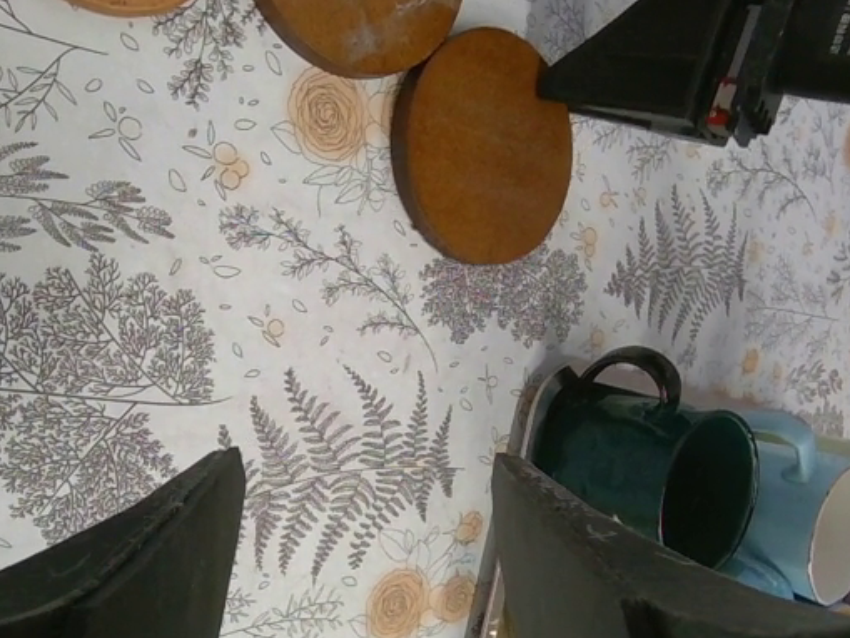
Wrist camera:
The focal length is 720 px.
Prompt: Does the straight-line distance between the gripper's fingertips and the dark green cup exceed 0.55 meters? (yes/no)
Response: No.

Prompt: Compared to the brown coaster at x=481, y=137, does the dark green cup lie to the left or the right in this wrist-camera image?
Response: right

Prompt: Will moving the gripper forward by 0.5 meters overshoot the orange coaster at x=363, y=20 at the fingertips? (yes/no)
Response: Yes.

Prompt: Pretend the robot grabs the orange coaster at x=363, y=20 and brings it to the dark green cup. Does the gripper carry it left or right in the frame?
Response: right

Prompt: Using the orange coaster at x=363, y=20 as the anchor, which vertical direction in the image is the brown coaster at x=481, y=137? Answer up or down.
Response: down

